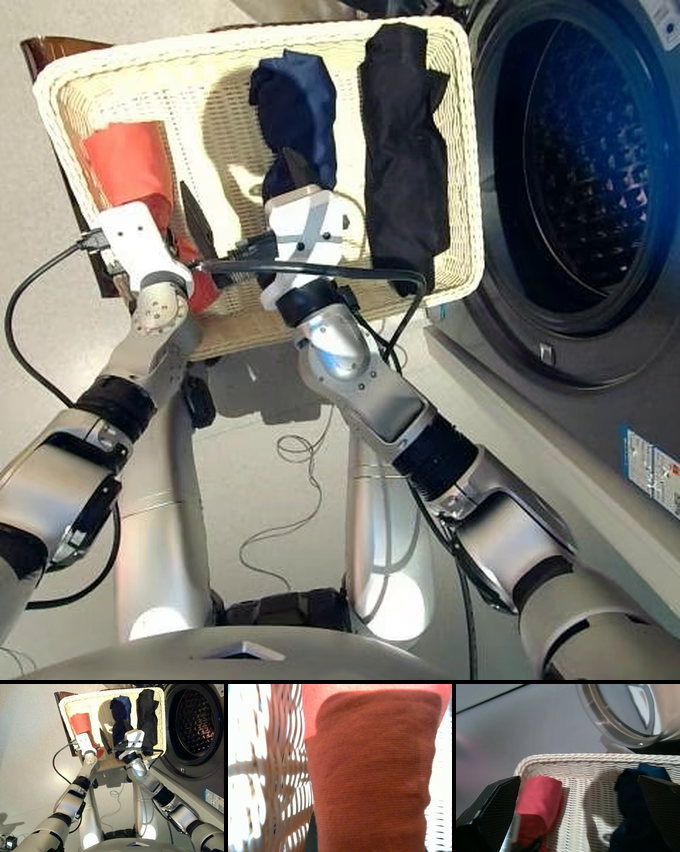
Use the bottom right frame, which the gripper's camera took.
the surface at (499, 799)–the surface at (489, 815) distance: 1.1cm
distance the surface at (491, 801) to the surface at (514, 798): 2.6cm
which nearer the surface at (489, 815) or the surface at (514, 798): the surface at (489, 815)
